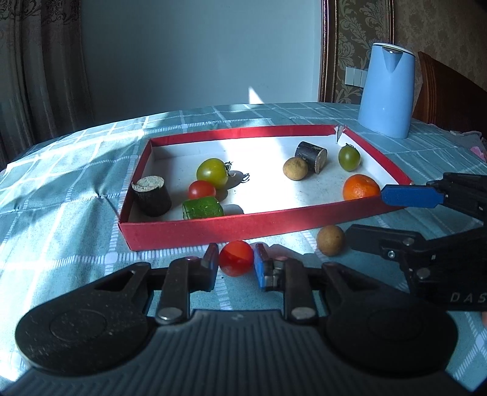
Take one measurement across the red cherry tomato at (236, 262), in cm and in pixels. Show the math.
Physical size ~ 2.4 cm
Edges: (236, 240), (236, 276)
Size in pixels = 276 - 240 = 36 px
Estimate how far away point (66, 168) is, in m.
0.313
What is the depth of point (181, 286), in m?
0.075
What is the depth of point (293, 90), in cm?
102.0
